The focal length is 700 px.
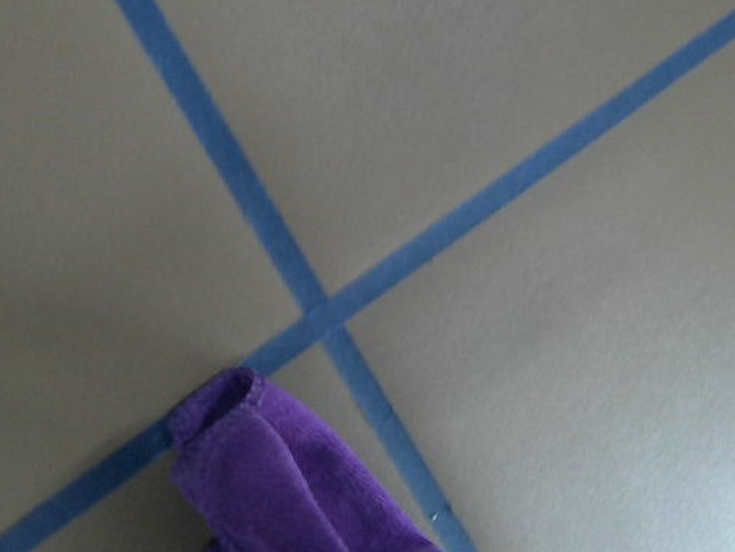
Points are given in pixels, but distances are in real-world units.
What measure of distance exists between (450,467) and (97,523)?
4.83 inches

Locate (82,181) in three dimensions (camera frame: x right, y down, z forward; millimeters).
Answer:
(-81, -27, 198)

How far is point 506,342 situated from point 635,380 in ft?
0.221

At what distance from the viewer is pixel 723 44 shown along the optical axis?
0.952 feet

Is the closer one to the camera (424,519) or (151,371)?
(151,371)

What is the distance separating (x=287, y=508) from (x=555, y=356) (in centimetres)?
13.3

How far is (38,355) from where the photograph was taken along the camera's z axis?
0.198 meters

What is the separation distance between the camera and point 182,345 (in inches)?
8.44

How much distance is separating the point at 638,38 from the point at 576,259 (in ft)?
0.287

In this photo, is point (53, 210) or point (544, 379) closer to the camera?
point (53, 210)

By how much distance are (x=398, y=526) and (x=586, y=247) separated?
127mm

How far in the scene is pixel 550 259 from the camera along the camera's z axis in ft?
0.877

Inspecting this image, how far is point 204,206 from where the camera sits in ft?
0.697

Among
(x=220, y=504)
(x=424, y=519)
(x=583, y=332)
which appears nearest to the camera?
(x=220, y=504)

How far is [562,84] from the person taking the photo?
26.0cm

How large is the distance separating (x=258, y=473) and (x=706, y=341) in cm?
21.0

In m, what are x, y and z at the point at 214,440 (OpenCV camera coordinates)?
(-0.045, 0.048, 0.205)

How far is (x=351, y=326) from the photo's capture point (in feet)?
0.777

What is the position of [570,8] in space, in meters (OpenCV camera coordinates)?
(0.073, -0.097, 0.258)

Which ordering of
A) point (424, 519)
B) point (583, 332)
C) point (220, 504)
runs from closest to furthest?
point (220, 504) → point (424, 519) → point (583, 332)

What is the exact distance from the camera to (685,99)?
0.286 metres

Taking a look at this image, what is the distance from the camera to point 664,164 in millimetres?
285
